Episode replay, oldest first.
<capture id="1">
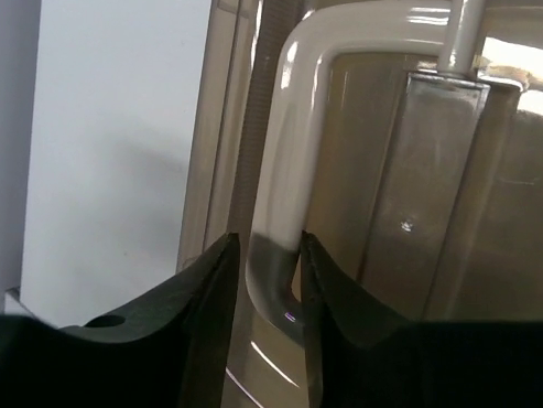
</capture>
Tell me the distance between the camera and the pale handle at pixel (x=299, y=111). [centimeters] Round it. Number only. 13
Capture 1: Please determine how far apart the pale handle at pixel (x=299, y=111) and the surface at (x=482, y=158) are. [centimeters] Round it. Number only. 5
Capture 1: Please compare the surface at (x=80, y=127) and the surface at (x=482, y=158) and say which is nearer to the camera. surface at (x=482, y=158)
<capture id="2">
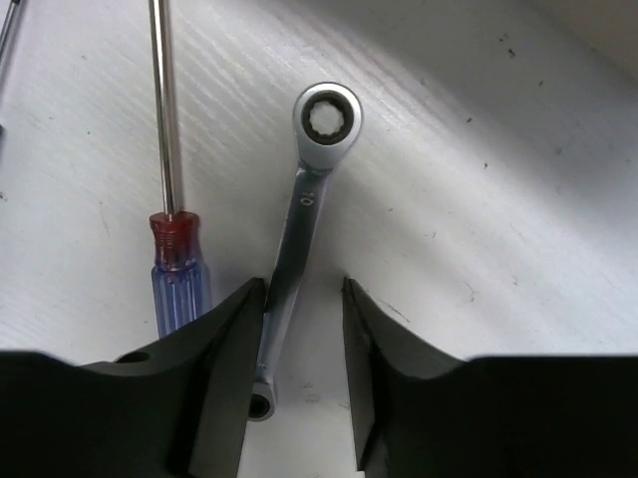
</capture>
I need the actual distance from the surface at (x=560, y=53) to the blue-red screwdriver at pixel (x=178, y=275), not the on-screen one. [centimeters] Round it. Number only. 14
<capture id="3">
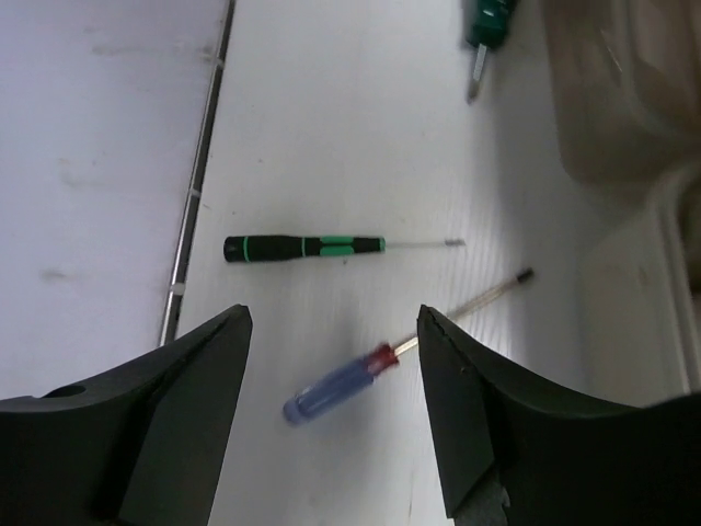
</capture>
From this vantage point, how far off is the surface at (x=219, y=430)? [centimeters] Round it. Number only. 12
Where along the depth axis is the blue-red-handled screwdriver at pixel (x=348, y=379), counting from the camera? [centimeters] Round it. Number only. 25
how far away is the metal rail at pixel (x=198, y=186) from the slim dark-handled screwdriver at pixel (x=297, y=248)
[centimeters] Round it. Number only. 8
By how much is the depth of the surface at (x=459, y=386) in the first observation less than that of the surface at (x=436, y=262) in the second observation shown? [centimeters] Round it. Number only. 12
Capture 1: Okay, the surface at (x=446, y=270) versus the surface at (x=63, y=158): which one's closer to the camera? surface at (x=446, y=270)
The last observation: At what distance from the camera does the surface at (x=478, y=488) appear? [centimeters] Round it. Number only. 8
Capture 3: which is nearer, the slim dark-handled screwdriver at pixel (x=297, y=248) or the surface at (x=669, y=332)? surface at (x=669, y=332)
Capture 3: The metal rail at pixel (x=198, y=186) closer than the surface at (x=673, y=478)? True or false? False
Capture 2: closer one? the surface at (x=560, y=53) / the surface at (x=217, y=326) surface at (x=217, y=326)
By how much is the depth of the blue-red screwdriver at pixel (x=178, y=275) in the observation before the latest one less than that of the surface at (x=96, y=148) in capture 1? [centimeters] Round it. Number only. 43
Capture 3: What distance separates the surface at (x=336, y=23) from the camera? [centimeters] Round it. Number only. 30
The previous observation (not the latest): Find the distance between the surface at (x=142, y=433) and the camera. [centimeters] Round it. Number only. 5
